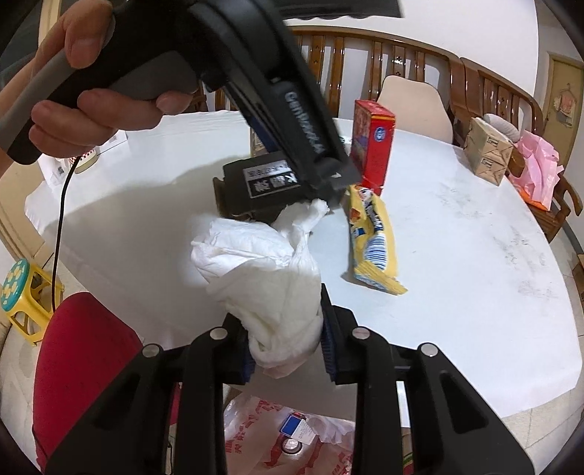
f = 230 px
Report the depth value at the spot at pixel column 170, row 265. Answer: about 160 millimetres
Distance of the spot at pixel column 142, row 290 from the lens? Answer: about 143 millimetres
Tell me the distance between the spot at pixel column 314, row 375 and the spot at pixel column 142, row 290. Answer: about 136 millimetres
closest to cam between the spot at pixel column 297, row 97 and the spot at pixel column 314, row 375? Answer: the spot at pixel column 297, row 97
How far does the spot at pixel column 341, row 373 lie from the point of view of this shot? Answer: about 64 millimetres
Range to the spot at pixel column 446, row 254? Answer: about 162 millimetres
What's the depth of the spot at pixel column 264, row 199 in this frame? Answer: about 152 millimetres
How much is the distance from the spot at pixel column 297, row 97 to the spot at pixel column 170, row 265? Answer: about 152 millimetres
